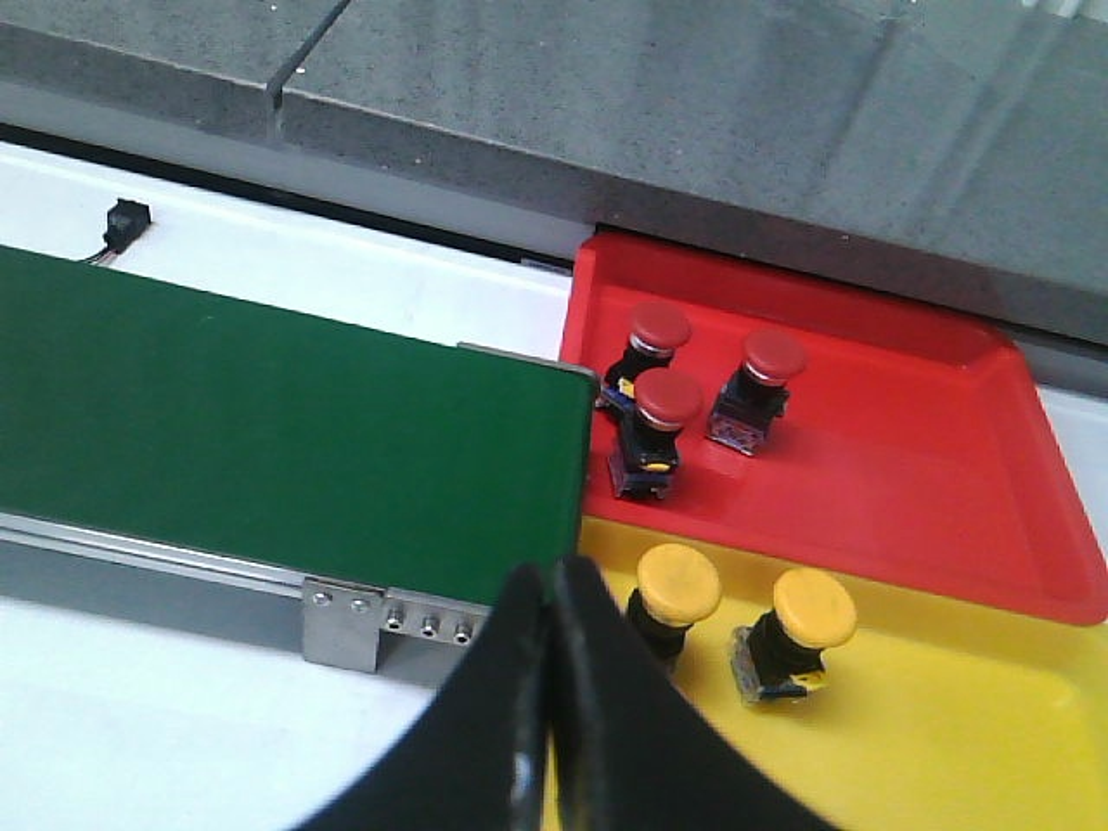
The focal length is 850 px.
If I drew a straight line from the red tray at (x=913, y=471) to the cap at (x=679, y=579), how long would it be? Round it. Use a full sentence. A straight line from the red tray at (x=913, y=471) to the cap at (x=679, y=579) would be 10 in long.
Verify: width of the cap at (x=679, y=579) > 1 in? yes
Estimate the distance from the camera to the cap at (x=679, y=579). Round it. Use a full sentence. The z-distance from the camera to the cap at (x=679, y=579) is 15 in.
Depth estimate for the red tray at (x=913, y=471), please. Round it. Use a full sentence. The image puts the red tray at (x=913, y=471) at a depth of 22 in.
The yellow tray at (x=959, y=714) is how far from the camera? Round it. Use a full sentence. The distance between the lens and the yellow tray at (x=959, y=714) is 17 in.
